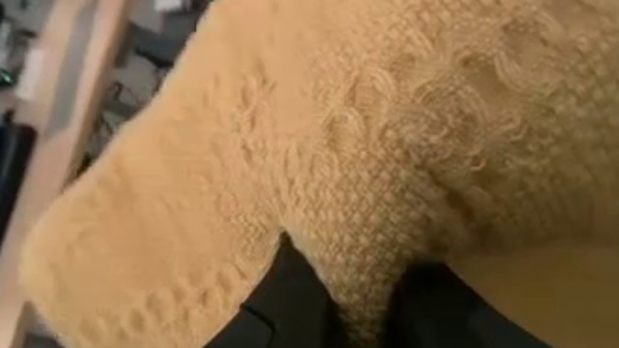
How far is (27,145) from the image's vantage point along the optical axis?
149.9 cm

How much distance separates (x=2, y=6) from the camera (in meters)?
2.451

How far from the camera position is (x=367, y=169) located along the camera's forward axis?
8.7 centimetres

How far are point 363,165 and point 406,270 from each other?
1.6 centimetres

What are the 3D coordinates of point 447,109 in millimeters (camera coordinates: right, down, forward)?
(19, -9, 86)

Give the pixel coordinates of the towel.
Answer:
[532,51]

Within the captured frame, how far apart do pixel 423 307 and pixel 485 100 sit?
3.1 centimetres

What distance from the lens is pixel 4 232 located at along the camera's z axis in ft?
4.758

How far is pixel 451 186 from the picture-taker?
8.7cm

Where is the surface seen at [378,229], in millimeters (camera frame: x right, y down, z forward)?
(10, 8, 86)

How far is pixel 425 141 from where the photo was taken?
0.281 ft

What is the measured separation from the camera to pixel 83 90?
1.261 metres

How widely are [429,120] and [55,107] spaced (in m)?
1.475

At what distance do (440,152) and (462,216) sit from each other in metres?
0.010

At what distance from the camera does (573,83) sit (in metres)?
0.086
